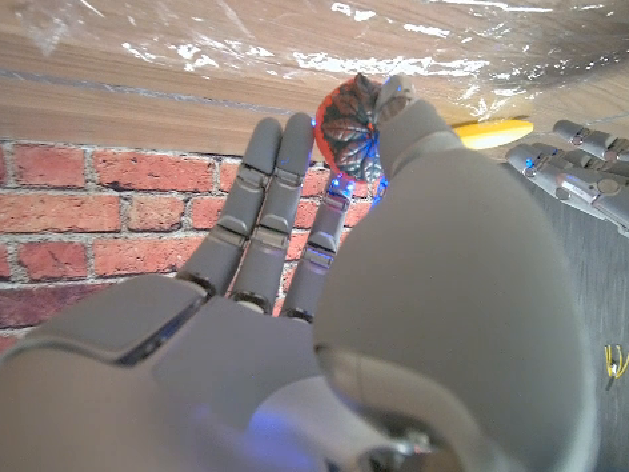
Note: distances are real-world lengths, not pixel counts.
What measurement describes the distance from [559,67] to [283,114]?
283 mm

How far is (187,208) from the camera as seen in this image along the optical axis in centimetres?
57.6

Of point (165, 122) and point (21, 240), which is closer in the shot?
point (165, 122)

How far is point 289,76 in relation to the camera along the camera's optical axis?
27.9 centimetres

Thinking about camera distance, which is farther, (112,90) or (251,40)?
(112,90)

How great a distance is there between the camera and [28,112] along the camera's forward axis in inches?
13.99

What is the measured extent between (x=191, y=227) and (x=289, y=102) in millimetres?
342

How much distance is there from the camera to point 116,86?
294 mm

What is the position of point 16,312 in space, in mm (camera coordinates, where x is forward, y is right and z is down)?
(483, -471, 113)

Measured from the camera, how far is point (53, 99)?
323 mm

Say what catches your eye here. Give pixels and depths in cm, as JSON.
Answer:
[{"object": "banana", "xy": [492, 131], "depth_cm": 40.8}]

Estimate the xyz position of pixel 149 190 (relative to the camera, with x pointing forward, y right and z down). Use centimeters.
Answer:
(54.9, -29.5, -7.6)

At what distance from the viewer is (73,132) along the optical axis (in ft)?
1.427

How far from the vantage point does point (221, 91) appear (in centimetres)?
31.0

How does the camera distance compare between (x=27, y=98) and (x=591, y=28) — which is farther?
(x=27, y=98)

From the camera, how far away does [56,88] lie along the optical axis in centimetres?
29.8

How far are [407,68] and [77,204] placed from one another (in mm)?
541

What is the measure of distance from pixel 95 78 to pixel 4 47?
0.056 m
